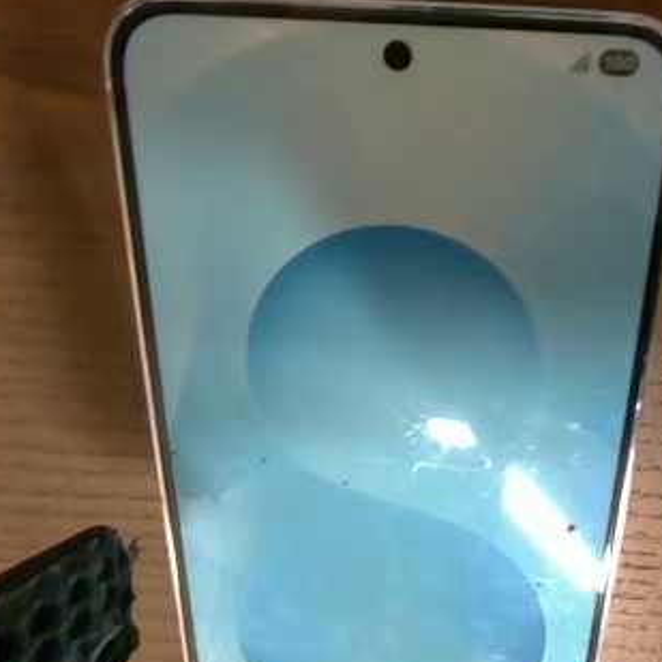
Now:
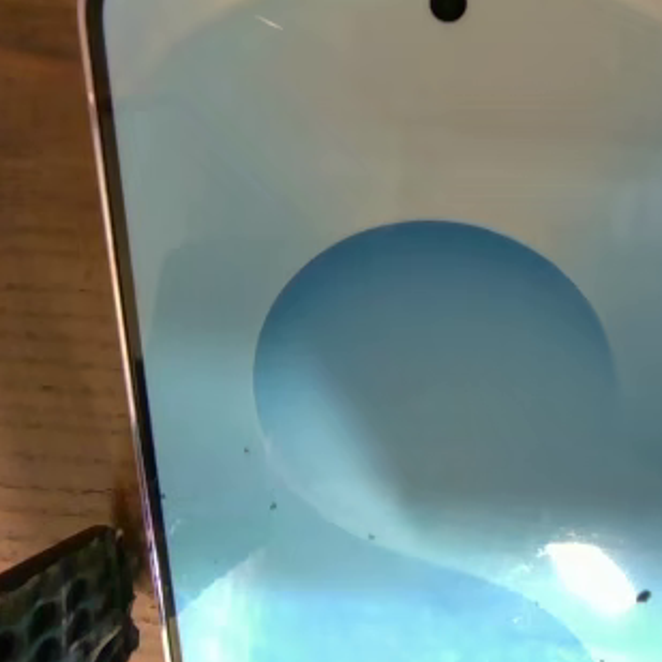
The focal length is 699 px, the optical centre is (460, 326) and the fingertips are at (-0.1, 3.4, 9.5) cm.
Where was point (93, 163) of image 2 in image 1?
[115, 180]
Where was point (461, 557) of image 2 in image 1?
[419, 498]
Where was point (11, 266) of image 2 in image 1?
[45, 265]
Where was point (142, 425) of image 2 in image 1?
[155, 394]
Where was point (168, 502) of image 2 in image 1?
[176, 457]
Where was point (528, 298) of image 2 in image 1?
[468, 287]
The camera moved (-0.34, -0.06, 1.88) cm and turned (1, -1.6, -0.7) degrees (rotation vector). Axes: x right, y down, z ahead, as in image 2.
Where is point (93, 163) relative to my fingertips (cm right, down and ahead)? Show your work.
In image 1: (115, 180)
Lens distortion: small
Corrected for the turn = (115, 180) rotated by (-1, 1.6, 0.7) degrees = (142, 191)
Shift in x = 142 - 93 = 49 px
Pixels from centre = 142 - 460 = -318 px
Depth = (focal length * move right - pixels from centre * move ahead) / shift = (699 * (-0.34) - (-318) * 1.88) / 49 = (-237.66 - (-597.84)) / 49 = 360.18 / 49 = 7.4 cm
Right of the camera = (x - centre x) * depth / focal length = (93 - 460) * 7.4 / 699 = -3.9 cm
Down from the camera = (y - centre y) * depth / focal length = (163 - 326) * 7.4 / 699 = -1.7 cm
From the fingertips = (right, down, depth) - fingertips = (-3.9, -1.7, 7.4) - (-0.1, 3.4, 9.5) = (-3.8, -5.1, -2.1) cm
Between the fingers? no
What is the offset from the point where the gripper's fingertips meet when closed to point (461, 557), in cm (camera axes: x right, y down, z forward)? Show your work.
In image 1: (419, 498)
Lens distortion: small
Corrected for the turn = (419, 498) rotated by (-1, 1.6, 0.7) degrees = (436, 510)
Shift in y = 510 - 557 = -47 px
Pixels from centre = 510 - 326 = 184 px
Depth = (focal length * move down - pixels from centre * move ahead) / shift = (699 * (-0.06) - 184 * 1.88) / (-47) = (-41.94 - 345.92) / (-47) = -387.86 / (-47) = 8.3 cm
Right of the camera = (x - centre x) * depth / focal length = (461 - 460) * 8.3 / 699 = 0.0 cm
Down from the camera = (y - centre y) * depth / focal length = (557 - 326) * 8.3 / 699 = 2.7 cm
From the fingertips = (right, down, depth) - fingertips = (0.0, 2.7, 8.3) - (-0.1, 3.4, 9.5) = (0.1, -0.7, -1.2) cm
Between the fingers? maybe
